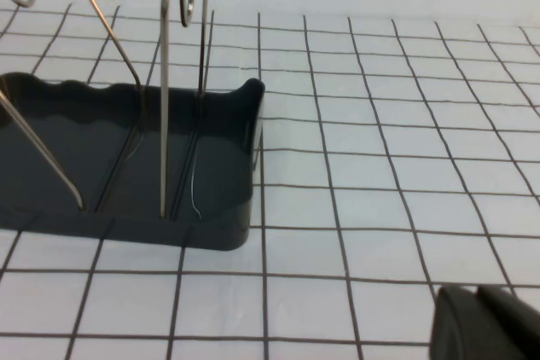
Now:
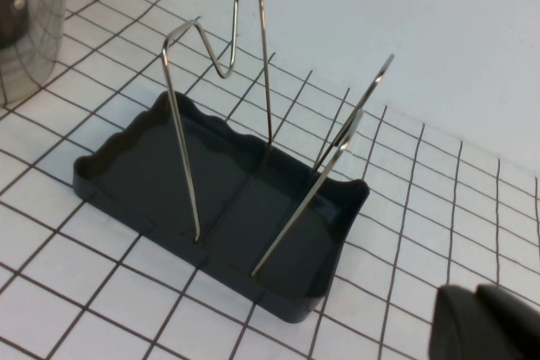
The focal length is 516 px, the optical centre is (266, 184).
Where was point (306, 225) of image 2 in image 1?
[215, 151]
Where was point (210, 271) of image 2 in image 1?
[118, 236]
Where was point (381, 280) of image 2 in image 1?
[316, 170]
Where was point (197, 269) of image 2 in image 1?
[102, 240]
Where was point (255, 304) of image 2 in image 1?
[184, 247]
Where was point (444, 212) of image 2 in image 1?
[357, 85]
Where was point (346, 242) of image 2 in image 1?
[265, 150]
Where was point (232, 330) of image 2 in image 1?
[166, 283]
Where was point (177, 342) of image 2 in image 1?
[103, 323]
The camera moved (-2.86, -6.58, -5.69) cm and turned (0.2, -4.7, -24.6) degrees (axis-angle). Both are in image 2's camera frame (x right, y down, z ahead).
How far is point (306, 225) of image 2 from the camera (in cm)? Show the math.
Match in image 1: (215, 151)
Lens distortion: small
With the camera's turn undone = (215, 151) rotated by (-0.2, 4.7, 24.6) degrees = (274, 144)
Parallax in y = 144 - 225 = -81 px
Pixels from centre = 144 - 184 = -40 px
Depth = (focal length · move down - pixels from centre · move ahead) / parallax = (516 · (-6.58) - (-40) · (-5.69)) / (-81) = (-3395.28 - 227.6) / (-81) = -3622.88 / (-81) = 44.7 cm
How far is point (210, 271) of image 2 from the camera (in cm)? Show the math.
Match in image 1: (118, 236)
Lens distortion: small
With the camera's turn undone = (118, 236) rotated by (-0.2, 4.7, 24.6) degrees = (153, 181)
Parallax in y = 181 - 271 = -90 px
Pixels from centre = 181 - 184 = -3 px
Depth = (focal length · move down - pixels from centre · move ahead) / parallax = (516 · (-6.58) - (-3) · (-5.69)) / (-90) = (-3395.28 - 17.07) / (-90) = -3412.35 / (-90) = 37.9 cm
